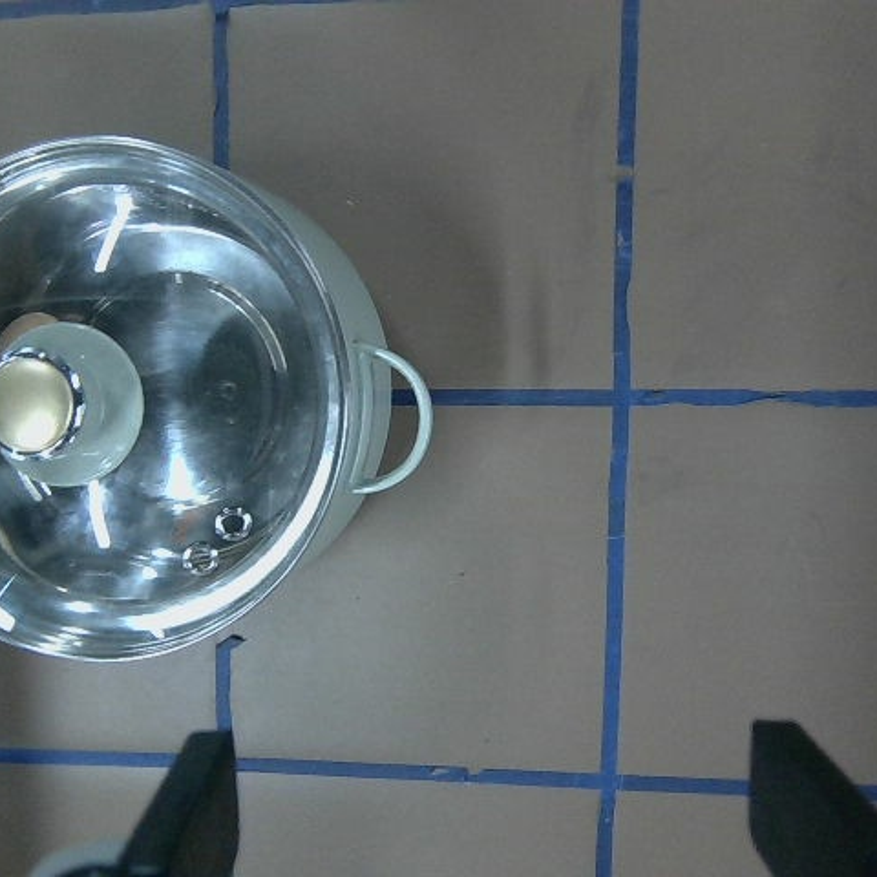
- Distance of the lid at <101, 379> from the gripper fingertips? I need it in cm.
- 25.8 cm
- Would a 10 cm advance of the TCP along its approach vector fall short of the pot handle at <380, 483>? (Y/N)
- Y
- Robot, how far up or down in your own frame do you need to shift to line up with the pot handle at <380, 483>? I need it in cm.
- up by 0.9 cm
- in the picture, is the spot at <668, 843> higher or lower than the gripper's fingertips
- lower
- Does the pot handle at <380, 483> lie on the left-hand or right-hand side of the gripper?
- left
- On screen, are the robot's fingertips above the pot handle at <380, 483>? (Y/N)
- N
